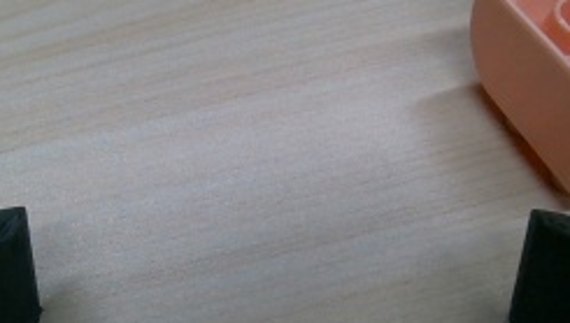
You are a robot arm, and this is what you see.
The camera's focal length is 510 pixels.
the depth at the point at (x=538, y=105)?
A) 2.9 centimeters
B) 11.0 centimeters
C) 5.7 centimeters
B
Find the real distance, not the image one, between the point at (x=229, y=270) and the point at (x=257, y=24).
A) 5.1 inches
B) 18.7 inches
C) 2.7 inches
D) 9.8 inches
C
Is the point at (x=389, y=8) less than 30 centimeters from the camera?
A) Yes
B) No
A
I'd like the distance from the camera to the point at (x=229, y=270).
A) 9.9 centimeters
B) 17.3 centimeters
A
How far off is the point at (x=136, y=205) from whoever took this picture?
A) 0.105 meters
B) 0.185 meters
A
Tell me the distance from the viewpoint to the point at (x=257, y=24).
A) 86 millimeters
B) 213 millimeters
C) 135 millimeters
C
